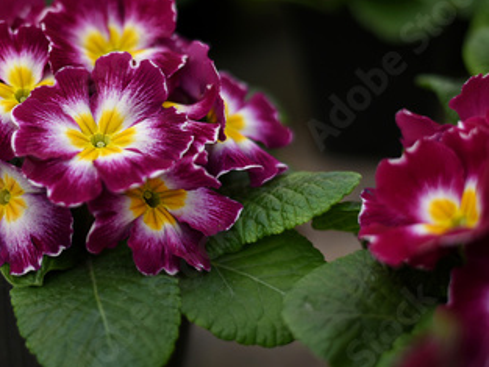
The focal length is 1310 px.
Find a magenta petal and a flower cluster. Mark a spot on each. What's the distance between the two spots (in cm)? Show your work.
Magenta petal: at (244, 161), depth ~ 38.1 cm
Flower cluster: at (77, 131), depth ~ 37.2 cm
Gap across the image ~ 4.9 cm
Depth gap = 38.1 - 37.2 = 0.9 cm
Total distance = sqrt(gap across the image**2 + depth gap**2) = sqrt(4.9**2 + 0.9**2) = 5.0 cm
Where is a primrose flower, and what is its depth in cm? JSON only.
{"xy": [99, 130], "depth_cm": 37.5}
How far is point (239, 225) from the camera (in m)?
0.378
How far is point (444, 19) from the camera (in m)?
0.582
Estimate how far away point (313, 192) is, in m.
0.374
